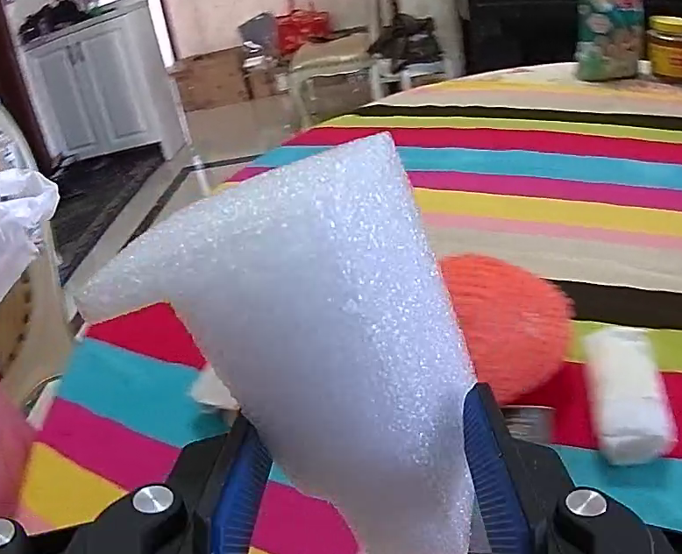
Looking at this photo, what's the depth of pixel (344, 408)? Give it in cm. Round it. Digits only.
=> 9
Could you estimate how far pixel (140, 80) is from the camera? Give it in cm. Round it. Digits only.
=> 290
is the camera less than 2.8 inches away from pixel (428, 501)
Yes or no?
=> No.
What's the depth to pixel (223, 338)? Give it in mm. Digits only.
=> 88
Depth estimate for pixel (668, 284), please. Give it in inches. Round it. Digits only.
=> 14
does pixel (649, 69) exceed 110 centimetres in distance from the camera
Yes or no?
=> No.
